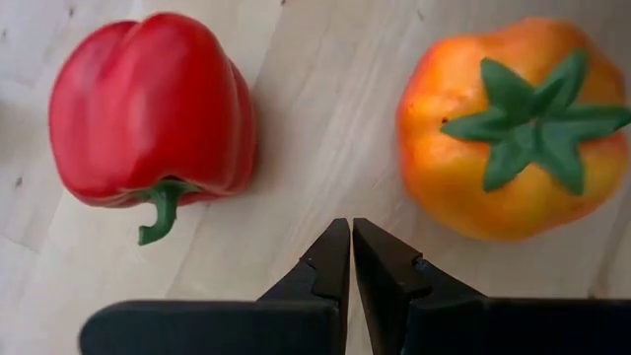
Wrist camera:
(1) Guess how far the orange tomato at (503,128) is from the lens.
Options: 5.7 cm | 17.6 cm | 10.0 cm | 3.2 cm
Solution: 10.0 cm
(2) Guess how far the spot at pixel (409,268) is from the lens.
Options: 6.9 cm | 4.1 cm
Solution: 6.9 cm
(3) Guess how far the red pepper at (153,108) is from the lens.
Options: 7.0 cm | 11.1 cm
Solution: 11.1 cm
